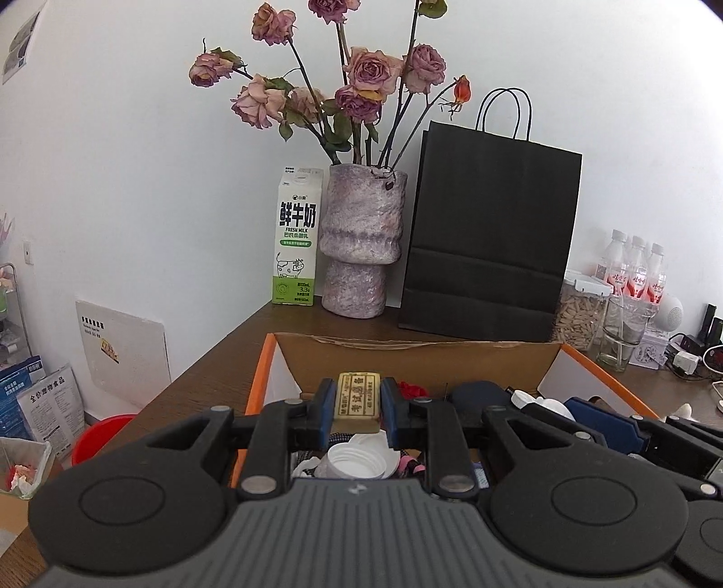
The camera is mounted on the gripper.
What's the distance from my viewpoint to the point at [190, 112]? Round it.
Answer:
23 inches
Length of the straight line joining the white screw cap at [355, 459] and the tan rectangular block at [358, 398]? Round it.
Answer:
4 inches
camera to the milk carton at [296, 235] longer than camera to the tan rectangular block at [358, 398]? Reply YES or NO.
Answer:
YES
